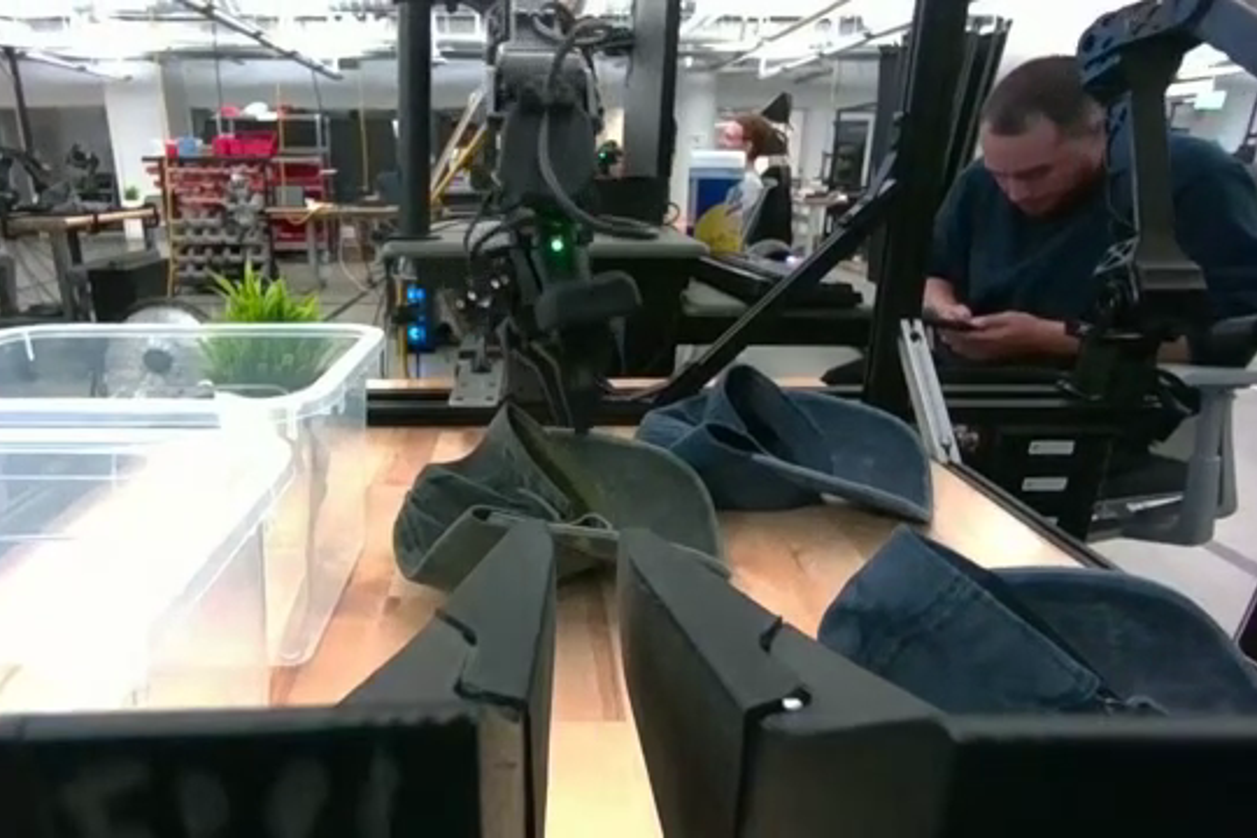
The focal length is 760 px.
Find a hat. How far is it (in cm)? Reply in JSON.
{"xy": [769, 462], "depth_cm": 54.1}
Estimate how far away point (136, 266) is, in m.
3.159
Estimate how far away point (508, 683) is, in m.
0.063
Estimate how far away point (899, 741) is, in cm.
4.2
